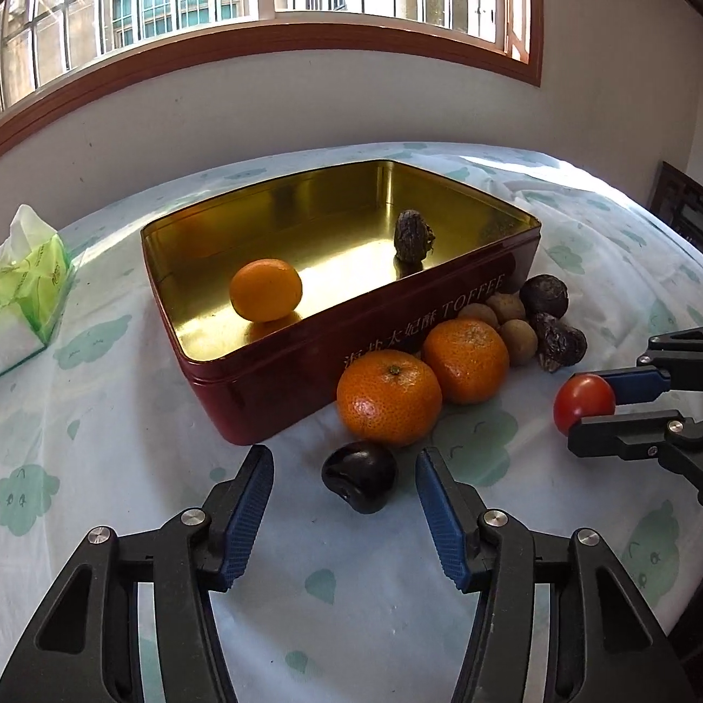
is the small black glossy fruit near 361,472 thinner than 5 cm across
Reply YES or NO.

YES.

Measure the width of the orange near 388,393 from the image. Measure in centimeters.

4.1 cm.

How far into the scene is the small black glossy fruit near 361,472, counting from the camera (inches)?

4.3 in.

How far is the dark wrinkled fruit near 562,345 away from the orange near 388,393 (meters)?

0.102 m.

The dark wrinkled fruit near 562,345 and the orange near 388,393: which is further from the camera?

The dark wrinkled fruit.

